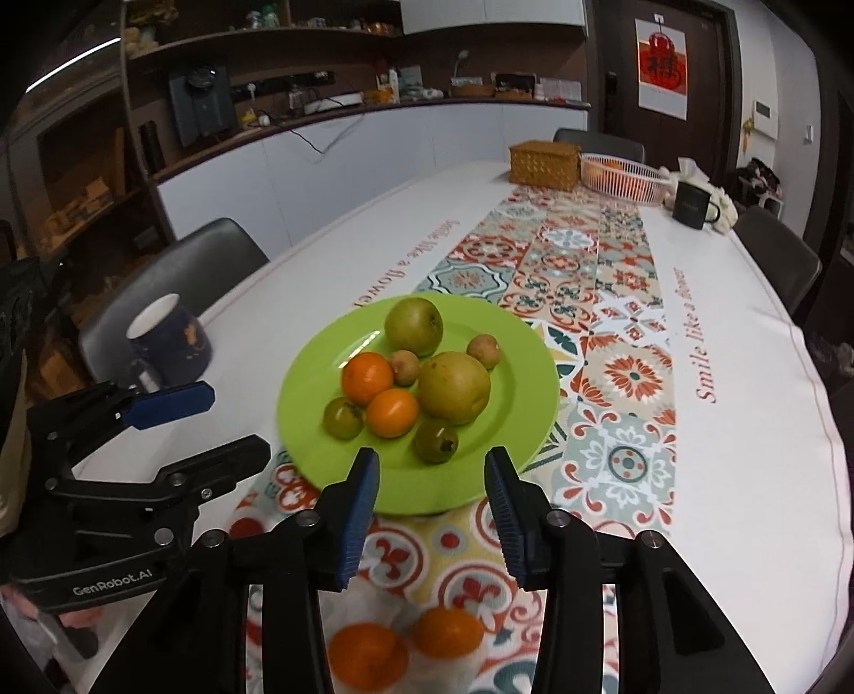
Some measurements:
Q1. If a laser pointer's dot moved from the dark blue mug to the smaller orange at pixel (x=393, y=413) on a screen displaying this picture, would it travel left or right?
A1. right

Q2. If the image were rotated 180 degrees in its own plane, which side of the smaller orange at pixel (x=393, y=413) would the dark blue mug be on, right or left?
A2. right

